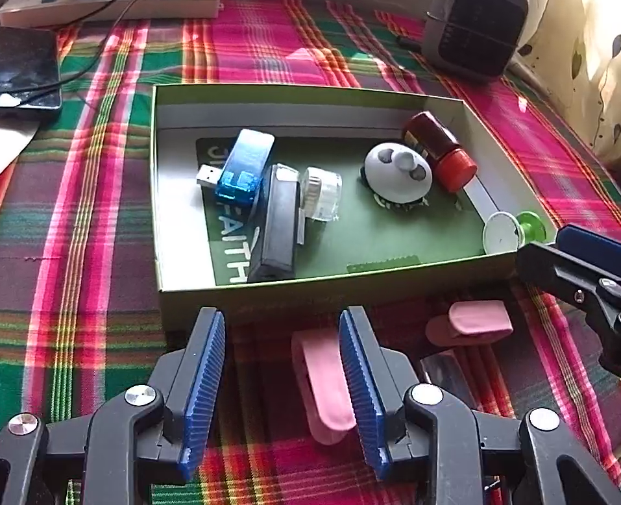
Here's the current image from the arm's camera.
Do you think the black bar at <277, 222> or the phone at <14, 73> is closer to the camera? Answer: the black bar
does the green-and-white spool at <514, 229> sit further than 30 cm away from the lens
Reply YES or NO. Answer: NO
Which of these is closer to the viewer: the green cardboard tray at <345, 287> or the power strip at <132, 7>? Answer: the green cardboard tray
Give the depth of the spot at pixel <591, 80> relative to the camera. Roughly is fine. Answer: roughly 50 cm
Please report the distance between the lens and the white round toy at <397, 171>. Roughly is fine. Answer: roughly 25 cm
